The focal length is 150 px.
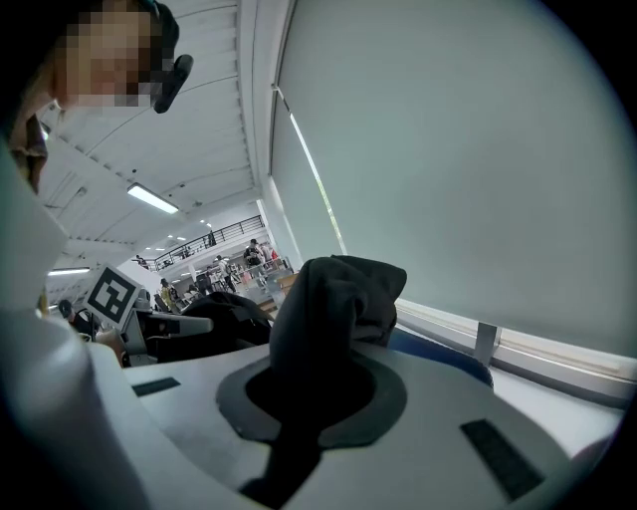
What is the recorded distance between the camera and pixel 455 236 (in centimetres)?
35.4

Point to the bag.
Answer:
(332,299)

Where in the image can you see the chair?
(448, 357)

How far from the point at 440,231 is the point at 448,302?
0.260 metres

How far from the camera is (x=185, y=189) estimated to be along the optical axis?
80.52 inches

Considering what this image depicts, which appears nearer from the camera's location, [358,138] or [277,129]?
[358,138]

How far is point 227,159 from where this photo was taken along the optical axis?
1983 millimetres

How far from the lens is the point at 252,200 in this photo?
3.245 m

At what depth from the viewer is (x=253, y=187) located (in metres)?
3.160

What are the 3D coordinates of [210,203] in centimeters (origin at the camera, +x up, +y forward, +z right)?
(126.5, 291.3, -247.2)

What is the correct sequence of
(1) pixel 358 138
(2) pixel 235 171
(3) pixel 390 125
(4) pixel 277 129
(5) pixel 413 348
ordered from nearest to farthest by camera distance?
(5) pixel 413 348 → (3) pixel 390 125 → (1) pixel 358 138 → (4) pixel 277 129 → (2) pixel 235 171

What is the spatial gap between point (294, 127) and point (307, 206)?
72.2 centimetres

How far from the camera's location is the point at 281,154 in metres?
1.556

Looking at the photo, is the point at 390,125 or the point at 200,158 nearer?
the point at 390,125

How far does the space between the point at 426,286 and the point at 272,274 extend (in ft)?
7.923

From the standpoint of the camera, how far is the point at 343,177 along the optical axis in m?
0.743

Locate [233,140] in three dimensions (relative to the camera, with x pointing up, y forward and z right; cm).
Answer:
(170.4, 167.6, -122.5)

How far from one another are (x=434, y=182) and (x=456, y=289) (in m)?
0.351

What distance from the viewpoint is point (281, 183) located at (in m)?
2.054
